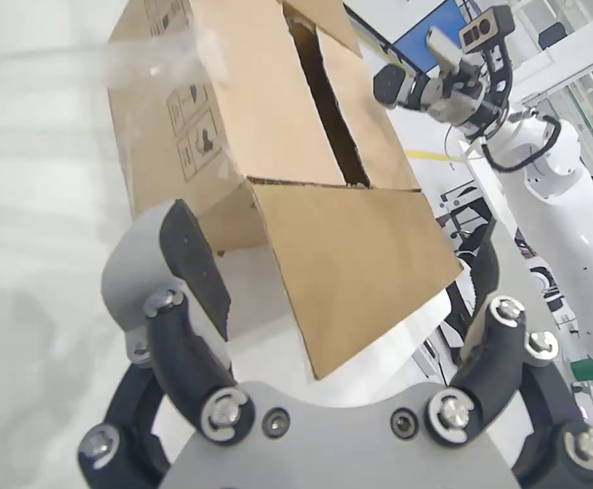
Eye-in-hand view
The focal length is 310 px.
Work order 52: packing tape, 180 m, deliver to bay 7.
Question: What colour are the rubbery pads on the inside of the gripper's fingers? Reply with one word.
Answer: Black

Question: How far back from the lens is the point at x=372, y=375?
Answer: 465 millimeters.

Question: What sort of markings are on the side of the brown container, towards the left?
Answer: Dark printed handling symbols in outlined boxes

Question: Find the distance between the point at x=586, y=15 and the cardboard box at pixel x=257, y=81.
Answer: 9590 millimeters.

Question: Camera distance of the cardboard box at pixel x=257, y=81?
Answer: 238 millimeters.

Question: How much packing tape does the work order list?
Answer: The work order lists 180 m of packing tape.

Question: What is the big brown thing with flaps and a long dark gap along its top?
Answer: A cardboard box

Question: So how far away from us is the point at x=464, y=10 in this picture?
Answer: 3341 millimeters.

